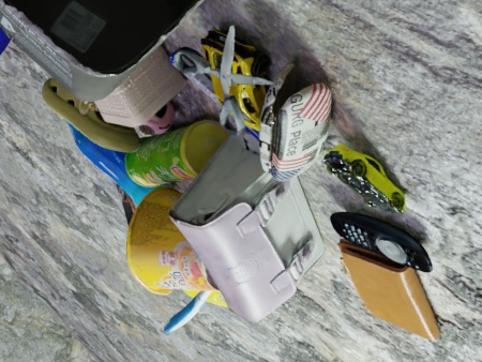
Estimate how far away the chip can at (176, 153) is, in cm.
127.7
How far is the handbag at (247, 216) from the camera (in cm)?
116.9
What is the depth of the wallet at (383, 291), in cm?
116.5
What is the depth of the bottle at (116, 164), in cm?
145.7
